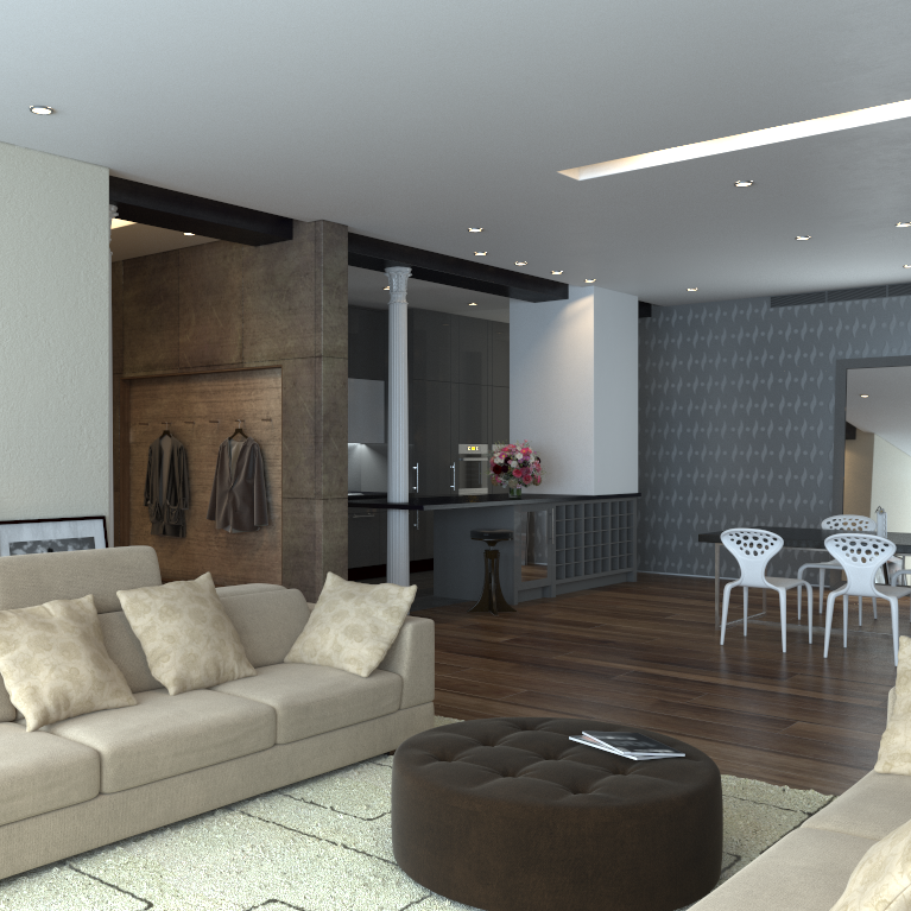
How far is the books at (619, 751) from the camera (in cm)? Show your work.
Edge pixels: (568, 737), (685, 756)
Physical size: about 39.2 cm
Size in the image = sqrt((685 - 568)^2 + (756 - 737)^2) = 119 px
Focal length: about 1050 px
Distance = focal length * physical size / size in the image = 1050 * 39.2 / 119 = 345.9 cm
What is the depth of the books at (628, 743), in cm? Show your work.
Edge pixels: (571, 737), (685, 755)
Physical size: about 38.4 cm
Size in the image = sqrt((685 - 571)^2 + (755 - 737)^2) = 115 px
Distance = focal length * physical size / size in the image = 1050 * 38.4 / 115 = 350.6 cm
